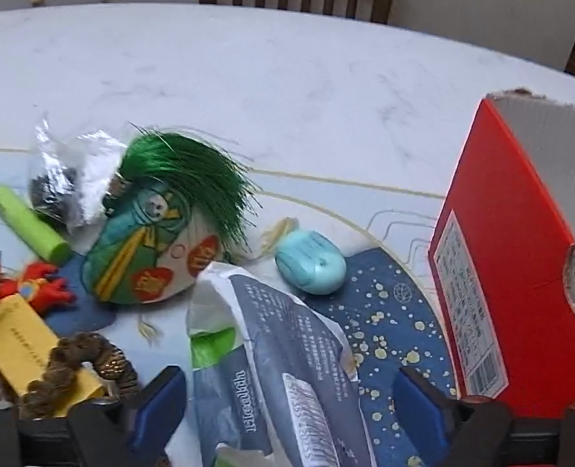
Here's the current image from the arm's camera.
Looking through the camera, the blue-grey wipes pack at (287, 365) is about 15.0 cm away.
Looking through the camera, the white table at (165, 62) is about 42.6 cm away.
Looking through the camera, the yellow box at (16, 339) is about 18.5 cm away.
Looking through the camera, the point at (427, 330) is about 24.1 cm away.
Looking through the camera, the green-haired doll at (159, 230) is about 21.1 cm away.
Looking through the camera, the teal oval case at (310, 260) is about 24.3 cm away.
